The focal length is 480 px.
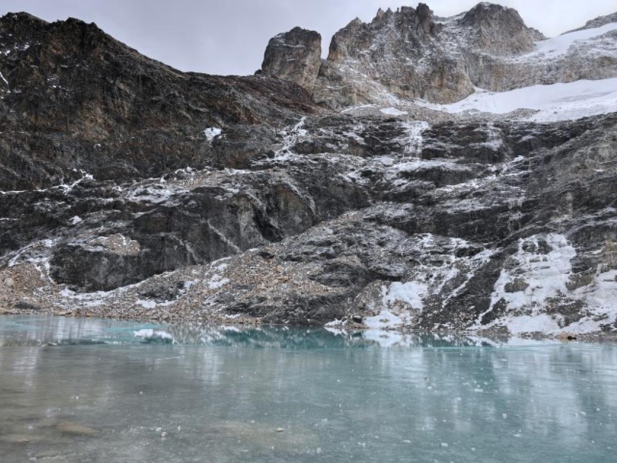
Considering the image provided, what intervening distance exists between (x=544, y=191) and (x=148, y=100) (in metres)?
57.9

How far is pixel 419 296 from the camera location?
45.2 meters

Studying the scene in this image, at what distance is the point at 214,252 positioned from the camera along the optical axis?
2252 inches

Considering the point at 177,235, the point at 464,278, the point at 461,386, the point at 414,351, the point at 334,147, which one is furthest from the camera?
the point at 334,147

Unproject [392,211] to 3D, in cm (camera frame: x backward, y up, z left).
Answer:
(-6048, 254, -1073)

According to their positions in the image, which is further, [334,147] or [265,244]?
[334,147]

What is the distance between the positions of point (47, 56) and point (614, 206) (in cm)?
7949

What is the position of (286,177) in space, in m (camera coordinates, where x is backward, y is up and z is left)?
(-65.61, 7.49, 3.09)

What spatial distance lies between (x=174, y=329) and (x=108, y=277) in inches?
897

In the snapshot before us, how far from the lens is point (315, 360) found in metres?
20.8

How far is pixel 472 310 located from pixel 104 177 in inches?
2055

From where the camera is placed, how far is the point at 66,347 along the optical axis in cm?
2143

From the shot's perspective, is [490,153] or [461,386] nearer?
[461,386]

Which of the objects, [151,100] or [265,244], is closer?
[265,244]

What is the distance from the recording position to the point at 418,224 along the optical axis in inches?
2251

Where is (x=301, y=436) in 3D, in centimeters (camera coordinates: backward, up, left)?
(-891, -383, 13)

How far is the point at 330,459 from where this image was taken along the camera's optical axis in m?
7.65

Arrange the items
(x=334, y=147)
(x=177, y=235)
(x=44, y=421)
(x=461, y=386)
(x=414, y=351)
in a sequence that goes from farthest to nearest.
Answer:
(x=334, y=147), (x=177, y=235), (x=414, y=351), (x=461, y=386), (x=44, y=421)

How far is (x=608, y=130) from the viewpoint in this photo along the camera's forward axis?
5717 cm

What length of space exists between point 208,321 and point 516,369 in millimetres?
30094

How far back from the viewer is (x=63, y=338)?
2483 cm

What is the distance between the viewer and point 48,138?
67.4m

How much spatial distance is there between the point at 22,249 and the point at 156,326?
3179 centimetres
